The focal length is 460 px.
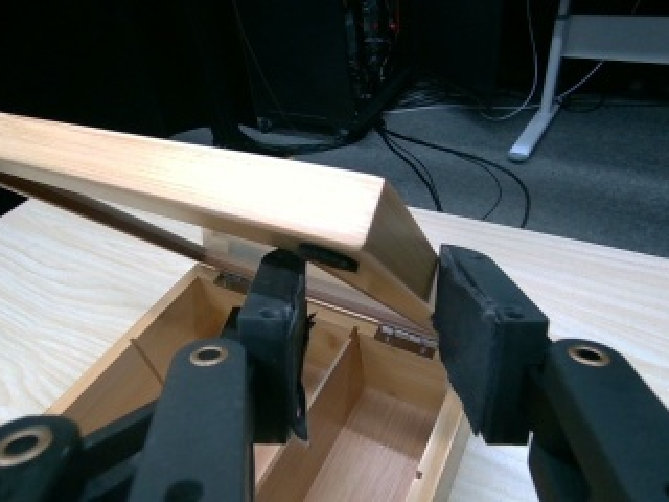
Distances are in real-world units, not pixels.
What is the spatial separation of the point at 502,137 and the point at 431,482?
5.765 ft

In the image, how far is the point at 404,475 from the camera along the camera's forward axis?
0.292 meters

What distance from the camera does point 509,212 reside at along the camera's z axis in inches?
56.36

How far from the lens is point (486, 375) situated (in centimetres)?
7.5

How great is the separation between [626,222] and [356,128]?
1.016 m

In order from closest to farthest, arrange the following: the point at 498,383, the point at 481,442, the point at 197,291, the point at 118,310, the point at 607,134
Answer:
the point at 498,383, the point at 481,442, the point at 197,291, the point at 118,310, the point at 607,134

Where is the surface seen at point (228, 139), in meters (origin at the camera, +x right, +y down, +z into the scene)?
(-0.429, -0.455, 1.846)

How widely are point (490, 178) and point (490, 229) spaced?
3.943ft

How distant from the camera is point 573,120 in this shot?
5.870ft

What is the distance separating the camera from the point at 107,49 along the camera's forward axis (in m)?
1.535

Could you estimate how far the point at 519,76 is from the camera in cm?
202.0

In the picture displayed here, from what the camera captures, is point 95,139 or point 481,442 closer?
point 95,139

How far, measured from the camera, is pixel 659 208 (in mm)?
1347

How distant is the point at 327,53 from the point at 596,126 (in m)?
1.066

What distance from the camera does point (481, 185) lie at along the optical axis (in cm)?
155.5

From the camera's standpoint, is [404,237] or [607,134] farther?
[607,134]

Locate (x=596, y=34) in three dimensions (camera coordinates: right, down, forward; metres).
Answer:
(0.911, -0.752, 1.566)
